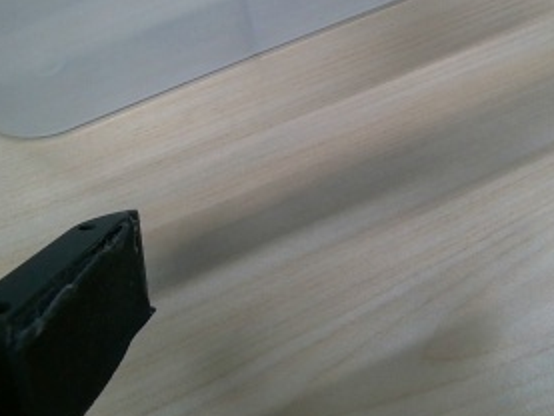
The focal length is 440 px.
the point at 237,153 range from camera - 13.9 cm
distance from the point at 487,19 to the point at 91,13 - 14.0 cm
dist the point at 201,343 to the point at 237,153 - 5.8 cm
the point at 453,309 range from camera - 11.8 cm
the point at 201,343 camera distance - 12.3 cm
